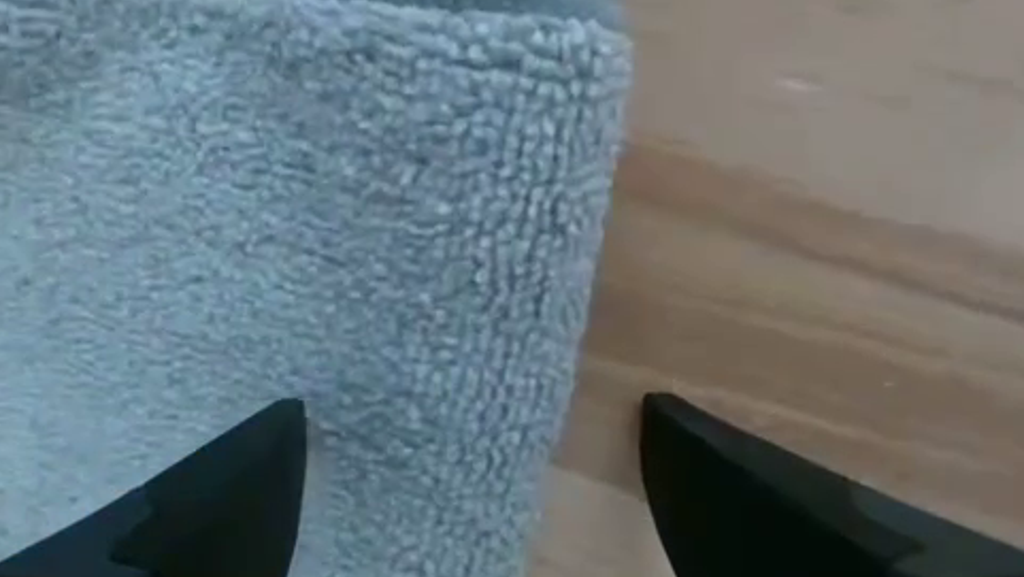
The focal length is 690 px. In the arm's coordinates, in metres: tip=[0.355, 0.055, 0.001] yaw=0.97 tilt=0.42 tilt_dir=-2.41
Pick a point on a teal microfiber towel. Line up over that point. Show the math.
Teal microfiber towel: pixel (209, 182)
Going straight down, the gripper lands at: (487, 415)
Error right in the picture ≈ -0.048 m
Error up in the picture ≈ 0.037 m
Picture right, in the arm's axes = (cos(yaw), sin(yaw)) = (cos(0.97), sin(0.97)) = (0.565, 0.825)
Picture up, in the arm's axes = (-sin(yaw), cos(yaw)) = (-0.825, 0.565)
Move = error right × picture right + error up × picture up = -0.048 × (0.565, 0.825) + 0.037 × (-0.825, 0.565) = (-0.058, -0.019) m
Goal = tip + move = (0.355, 0.055) + (-0.058, -0.019) = (0.297, 0.036) m
Distance to move = √((-0.058)² + (-0.019)²) = 0.061 m
Lined up to begin with (within 0.02 m)? 0.061 ≥ 0.02, so no
